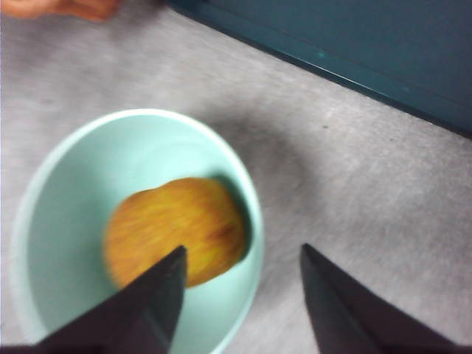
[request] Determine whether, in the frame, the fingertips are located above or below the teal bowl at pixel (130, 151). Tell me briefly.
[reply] The fingertips appear below the teal bowl at pixel (130, 151) in the frame.
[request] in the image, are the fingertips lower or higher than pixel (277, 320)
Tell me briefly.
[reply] In the image, the fingertips appear higher than pixel (277, 320).
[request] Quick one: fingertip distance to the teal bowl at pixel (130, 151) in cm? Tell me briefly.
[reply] Around 9.6 cm to the teal bowl at pixel (130, 151).
